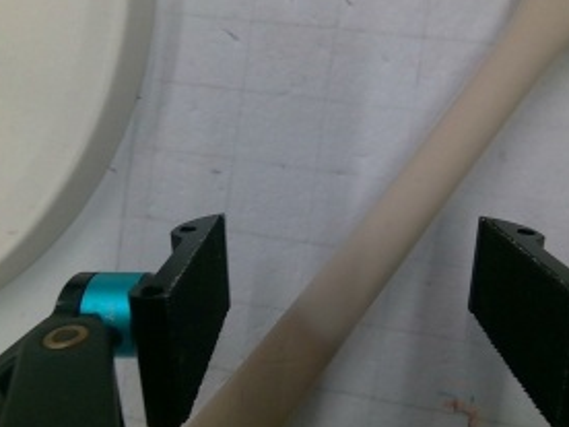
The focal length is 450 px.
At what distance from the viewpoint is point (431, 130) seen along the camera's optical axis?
0.384ft

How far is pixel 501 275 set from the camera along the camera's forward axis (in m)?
0.077

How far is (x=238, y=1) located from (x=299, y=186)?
0.056 m

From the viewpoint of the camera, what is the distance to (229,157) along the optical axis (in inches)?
5.09

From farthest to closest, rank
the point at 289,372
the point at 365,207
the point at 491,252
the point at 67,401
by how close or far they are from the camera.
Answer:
the point at 365,207 → the point at 289,372 → the point at 491,252 → the point at 67,401

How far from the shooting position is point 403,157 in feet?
0.395

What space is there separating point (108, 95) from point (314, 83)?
0.057 meters

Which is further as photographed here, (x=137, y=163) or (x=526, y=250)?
(x=137, y=163)

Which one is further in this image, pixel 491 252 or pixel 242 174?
pixel 242 174

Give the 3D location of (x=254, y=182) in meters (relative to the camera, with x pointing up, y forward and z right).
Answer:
(0.009, 0.128, -0.008)

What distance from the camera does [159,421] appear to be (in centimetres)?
7.3

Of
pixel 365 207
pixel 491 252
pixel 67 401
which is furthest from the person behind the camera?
pixel 365 207

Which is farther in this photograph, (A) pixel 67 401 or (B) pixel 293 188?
(B) pixel 293 188

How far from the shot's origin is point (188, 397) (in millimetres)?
76

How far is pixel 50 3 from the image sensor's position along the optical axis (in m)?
0.128

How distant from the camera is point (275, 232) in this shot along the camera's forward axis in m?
0.127

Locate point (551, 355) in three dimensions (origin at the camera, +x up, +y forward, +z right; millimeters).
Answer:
(-21, 64, 40)

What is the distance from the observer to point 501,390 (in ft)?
0.381

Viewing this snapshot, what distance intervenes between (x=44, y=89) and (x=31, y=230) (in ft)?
0.129

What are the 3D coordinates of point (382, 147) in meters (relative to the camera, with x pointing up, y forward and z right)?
(0.018, 0.122, 0.027)

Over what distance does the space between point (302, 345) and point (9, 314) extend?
9.8 cm

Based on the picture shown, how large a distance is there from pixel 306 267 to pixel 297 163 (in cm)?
2.9

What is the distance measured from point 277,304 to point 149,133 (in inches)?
2.45
